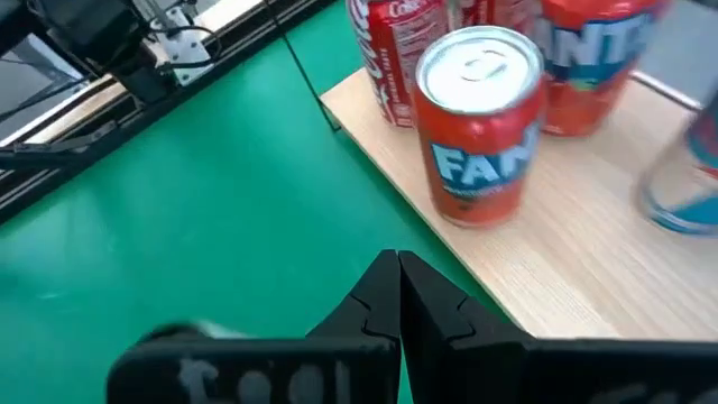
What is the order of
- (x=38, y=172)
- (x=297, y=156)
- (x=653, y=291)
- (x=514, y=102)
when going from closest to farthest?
1. (x=514, y=102)
2. (x=653, y=291)
3. (x=297, y=156)
4. (x=38, y=172)

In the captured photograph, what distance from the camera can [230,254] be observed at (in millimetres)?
361

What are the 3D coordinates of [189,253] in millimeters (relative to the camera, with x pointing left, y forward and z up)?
(176, 373, -51)

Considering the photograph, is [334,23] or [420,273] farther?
[334,23]

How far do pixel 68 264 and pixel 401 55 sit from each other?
42.6cm

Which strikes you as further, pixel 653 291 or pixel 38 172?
pixel 38 172

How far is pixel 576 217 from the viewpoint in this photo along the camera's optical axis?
0.828 ft

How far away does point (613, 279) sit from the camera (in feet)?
0.749

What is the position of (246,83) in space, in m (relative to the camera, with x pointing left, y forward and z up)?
(0.150, 0.475, 0.157)

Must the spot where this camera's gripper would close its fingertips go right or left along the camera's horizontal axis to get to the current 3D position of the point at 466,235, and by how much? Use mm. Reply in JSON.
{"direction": "right", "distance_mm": 66}

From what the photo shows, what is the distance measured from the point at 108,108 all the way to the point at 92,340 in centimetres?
30.4

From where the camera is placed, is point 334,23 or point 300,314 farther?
point 334,23

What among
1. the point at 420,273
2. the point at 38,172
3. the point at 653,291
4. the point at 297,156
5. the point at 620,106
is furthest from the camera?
the point at 38,172

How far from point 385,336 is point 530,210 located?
23.6cm

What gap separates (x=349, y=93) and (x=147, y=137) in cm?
29.4

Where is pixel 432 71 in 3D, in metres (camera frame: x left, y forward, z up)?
(-0.036, 0.182, 0.066)

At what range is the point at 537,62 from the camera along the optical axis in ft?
0.550

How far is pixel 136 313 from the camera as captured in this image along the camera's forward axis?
0.356 metres

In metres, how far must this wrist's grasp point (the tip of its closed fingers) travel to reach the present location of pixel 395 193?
0.241

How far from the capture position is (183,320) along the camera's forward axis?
34.0 cm

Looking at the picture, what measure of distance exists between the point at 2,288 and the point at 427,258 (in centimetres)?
48.0

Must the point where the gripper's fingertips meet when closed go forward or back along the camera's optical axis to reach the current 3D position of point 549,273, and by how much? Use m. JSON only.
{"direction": "forward", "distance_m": 0.130}

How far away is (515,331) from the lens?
0.062 metres

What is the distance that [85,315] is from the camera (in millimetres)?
369

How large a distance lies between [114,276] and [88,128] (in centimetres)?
23.3

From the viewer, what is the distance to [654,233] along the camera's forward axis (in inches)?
9.26

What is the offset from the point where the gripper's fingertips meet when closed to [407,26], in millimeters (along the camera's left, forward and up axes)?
(-18, 113, 127)
